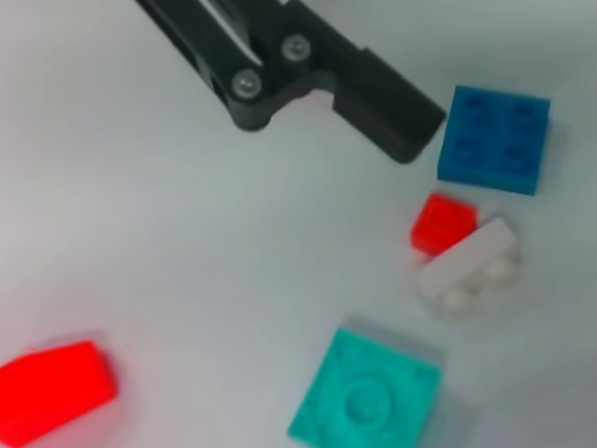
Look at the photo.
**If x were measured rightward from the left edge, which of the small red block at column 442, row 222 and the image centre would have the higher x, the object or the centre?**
the object

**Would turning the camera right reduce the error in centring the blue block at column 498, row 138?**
yes

